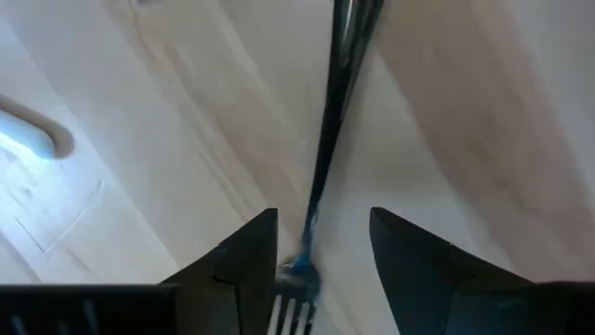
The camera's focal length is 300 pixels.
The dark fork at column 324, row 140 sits thirteen centimetres from the camera.
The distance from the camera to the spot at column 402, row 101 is twelve centimetres.
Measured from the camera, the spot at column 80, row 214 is sixteen centimetres away.
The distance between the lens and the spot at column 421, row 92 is twelve centimetres.
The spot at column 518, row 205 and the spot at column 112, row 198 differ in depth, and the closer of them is the spot at column 518, row 205.
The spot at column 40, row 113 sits fifteen centimetres from the camera.
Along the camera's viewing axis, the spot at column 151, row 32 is thirteen centimetres out.
